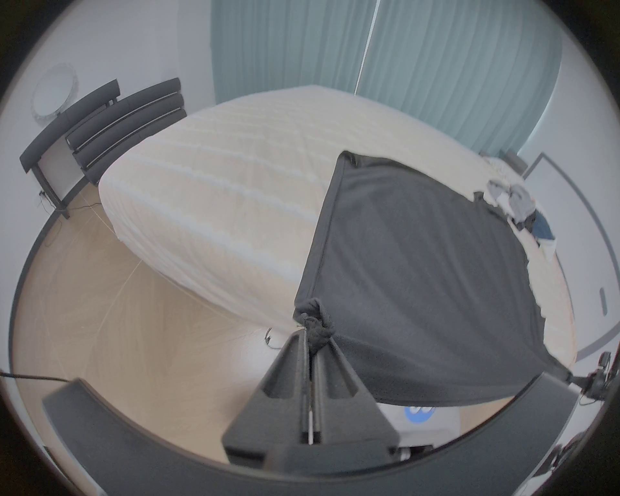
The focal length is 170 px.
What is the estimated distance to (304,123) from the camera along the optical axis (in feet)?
1.272

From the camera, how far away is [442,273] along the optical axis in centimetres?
18.3

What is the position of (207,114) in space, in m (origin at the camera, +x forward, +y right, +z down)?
(0.390, -0.323, -0.422)

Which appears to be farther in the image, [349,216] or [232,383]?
[232,383]

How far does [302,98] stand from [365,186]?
0.667m

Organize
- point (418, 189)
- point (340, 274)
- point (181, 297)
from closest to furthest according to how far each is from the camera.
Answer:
point (340, 274)
point (418, 189)
point (181, 297)

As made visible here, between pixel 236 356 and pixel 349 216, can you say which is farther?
pixel 236 356

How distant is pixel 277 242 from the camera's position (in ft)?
0.599

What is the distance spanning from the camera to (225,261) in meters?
0.181

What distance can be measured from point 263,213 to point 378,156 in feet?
1.011

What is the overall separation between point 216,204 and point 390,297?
233mm

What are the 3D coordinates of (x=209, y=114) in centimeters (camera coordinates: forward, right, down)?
(39.1, -31.5, -42.1)

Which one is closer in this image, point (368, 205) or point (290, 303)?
point (290, 303)

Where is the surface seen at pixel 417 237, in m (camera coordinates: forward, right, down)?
(0.213, 0.154, -0.015)

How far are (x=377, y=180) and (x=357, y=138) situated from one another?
195 millimetres

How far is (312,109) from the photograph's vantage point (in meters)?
0.487

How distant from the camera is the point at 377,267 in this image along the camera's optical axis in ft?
0.589

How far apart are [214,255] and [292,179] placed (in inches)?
6.15

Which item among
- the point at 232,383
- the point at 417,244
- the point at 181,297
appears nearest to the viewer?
the point at 417,244

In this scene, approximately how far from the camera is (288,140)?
0.316 metres

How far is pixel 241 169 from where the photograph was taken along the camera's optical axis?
24.3 centimetres

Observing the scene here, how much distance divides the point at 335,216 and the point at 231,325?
506 millimetres

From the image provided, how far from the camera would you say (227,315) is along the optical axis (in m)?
0.514
